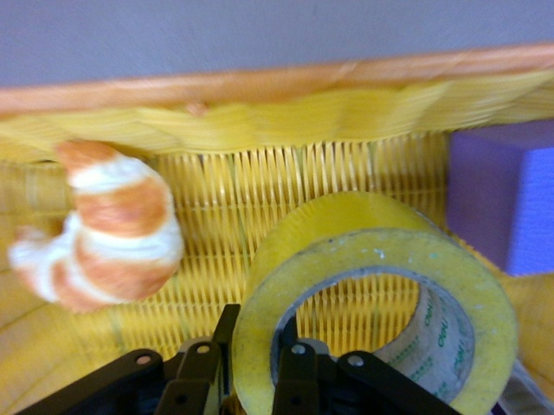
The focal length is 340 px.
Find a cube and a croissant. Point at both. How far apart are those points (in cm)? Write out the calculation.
Cube: at (500, 186), depth ≈ 15.5 cm
Croissant: at (116, 251), depth ≈ 16.3 cm
Gap across the image ≈ 18.6 cm
Depth gap = 16.3 - 15.5 = 0.8 cm
Straight-line distance = √(gap across the image² + depth gap²) = √(18.6² + 0.8²) = 18.6 cm
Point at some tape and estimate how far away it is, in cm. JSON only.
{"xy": [456, 346], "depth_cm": 14.0}
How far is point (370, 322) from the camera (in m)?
0.24
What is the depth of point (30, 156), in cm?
18.5
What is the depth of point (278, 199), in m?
0.21
